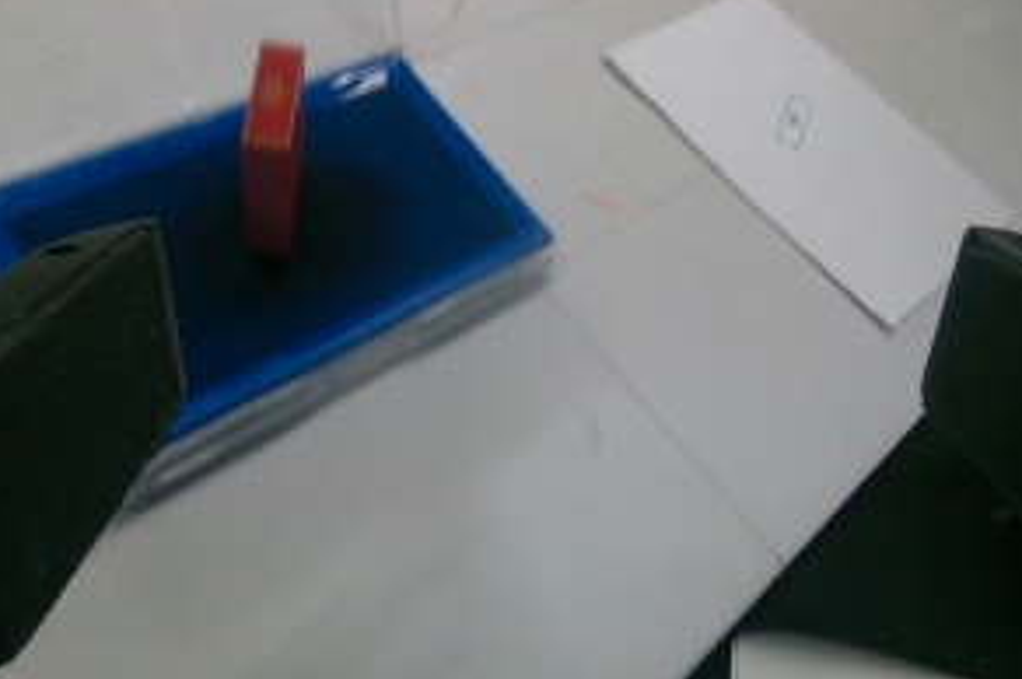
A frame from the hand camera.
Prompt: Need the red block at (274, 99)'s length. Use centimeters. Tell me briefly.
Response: Somewhere around 5.2 centimetres.

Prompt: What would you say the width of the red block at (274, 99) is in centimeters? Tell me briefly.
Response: 1.2 centimetres

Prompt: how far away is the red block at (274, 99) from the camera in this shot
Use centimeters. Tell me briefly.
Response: Close to 17.0 centimetres.

